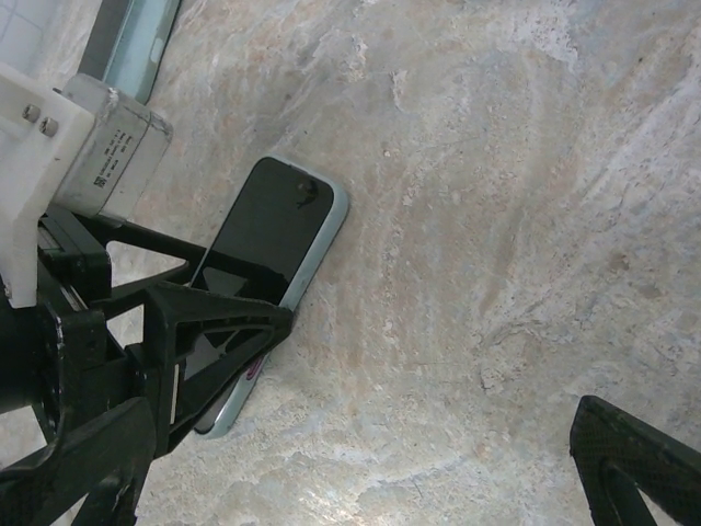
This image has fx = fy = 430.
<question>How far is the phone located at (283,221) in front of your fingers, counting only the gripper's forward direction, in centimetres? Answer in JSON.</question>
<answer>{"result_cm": 14}</answer>
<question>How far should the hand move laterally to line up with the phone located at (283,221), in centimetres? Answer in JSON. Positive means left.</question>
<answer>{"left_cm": 4}</answer>
